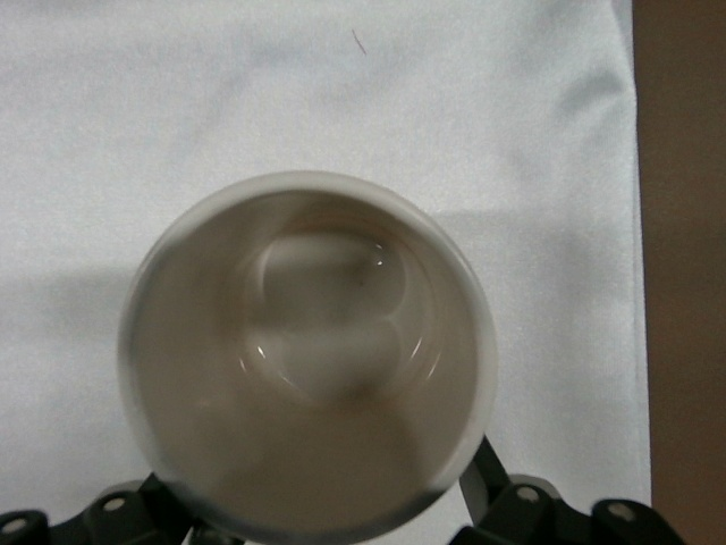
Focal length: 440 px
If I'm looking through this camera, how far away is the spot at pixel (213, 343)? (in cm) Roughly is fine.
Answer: approximately 16 centimeters
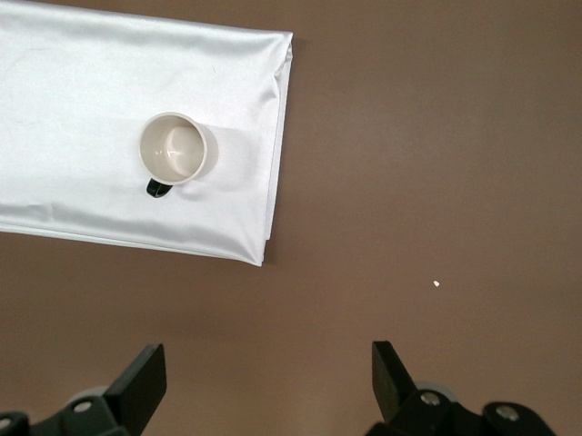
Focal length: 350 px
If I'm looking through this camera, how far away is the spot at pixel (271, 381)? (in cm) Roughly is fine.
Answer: approximately 60 centimeters
